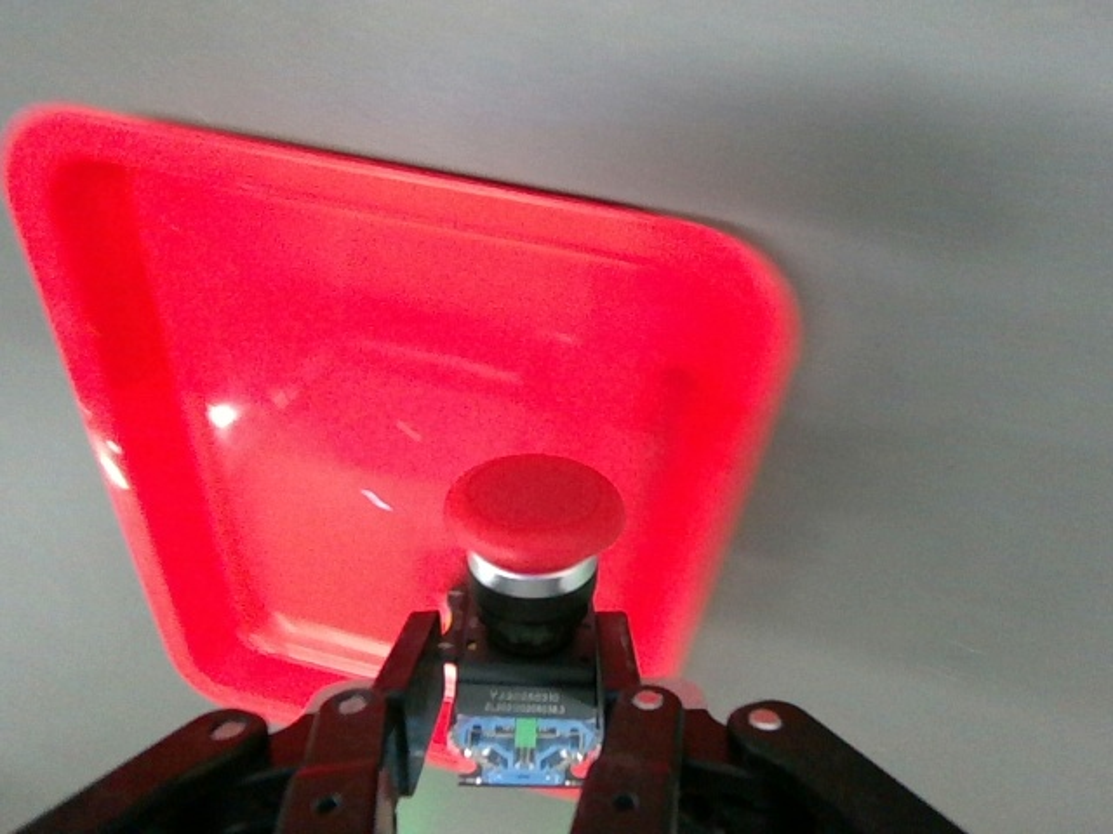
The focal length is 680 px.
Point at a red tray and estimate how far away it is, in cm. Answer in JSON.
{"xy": [303, 334], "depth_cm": 26.9}
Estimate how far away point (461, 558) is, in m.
0.33
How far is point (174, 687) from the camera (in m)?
0.45
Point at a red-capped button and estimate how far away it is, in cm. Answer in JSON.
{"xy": [534, 513], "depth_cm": 14.1}
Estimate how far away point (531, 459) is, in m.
0.16
